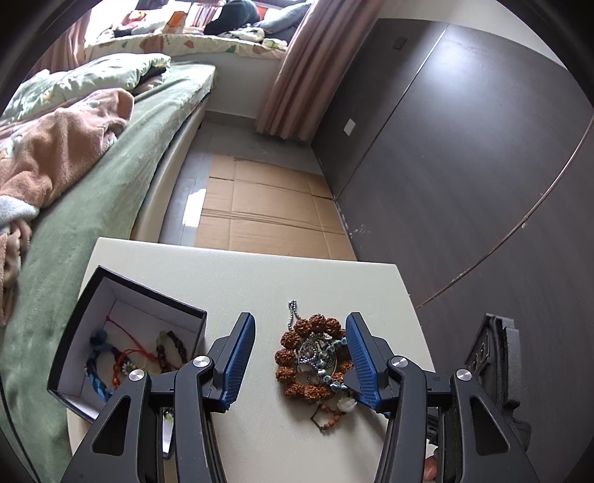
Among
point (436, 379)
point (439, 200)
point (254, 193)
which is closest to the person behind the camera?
point (436, 379)

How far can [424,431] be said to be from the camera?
41 millimetres

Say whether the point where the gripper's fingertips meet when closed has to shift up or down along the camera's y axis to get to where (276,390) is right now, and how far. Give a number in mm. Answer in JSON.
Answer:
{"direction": "down", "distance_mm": 90}

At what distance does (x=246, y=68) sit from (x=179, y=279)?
151.7 centimetres

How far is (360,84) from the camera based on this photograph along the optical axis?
102.7 cm

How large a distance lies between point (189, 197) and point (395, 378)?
998 mm

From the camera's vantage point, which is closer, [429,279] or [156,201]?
[156,201]

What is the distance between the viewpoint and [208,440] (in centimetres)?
4.4

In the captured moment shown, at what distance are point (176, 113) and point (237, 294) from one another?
0.604m

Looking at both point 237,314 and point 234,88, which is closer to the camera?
point 237,314

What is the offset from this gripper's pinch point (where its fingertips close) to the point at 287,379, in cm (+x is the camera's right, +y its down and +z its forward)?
(-1.0, 7.4, 5.5)

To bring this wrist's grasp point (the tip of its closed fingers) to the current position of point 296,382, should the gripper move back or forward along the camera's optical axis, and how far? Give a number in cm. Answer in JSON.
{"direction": "forward", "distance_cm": 6.2}

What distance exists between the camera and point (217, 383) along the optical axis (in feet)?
0.225

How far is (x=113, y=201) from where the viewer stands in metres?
0.246

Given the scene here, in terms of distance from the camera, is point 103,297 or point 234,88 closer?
point 103,297

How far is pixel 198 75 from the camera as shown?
0.716 m

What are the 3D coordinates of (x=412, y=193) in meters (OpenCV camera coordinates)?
(0.415, -0.239, 0.739)

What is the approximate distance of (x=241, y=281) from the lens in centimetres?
24.7

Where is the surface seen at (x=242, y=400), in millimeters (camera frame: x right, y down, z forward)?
(-51, 128, 173)

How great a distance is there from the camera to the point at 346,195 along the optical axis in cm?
113.3

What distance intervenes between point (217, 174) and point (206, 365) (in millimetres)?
1125

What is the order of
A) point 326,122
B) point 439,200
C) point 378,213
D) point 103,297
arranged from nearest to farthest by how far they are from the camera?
point 103,297 < point 439,200 < point 378,213 < point 326,122

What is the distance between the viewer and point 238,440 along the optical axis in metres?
0.147

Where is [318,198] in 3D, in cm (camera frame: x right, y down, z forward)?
(10.6, -32.6, 120.4)

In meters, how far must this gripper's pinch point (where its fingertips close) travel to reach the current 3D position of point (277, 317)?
0.113

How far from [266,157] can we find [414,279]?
1066 mm

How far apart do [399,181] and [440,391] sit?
88.8cm
